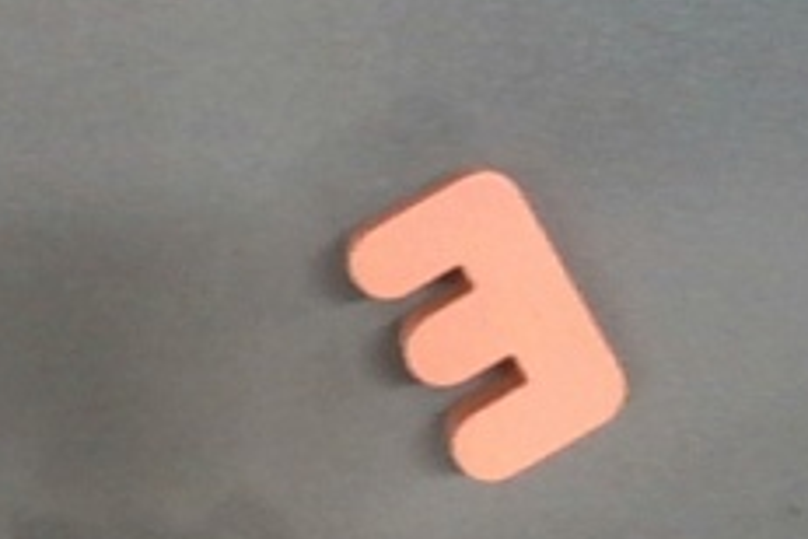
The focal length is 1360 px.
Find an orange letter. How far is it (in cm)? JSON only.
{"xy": [512, 316], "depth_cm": 14.8}
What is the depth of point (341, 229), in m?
0.154
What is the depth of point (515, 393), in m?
0.149
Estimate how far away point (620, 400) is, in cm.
14.9
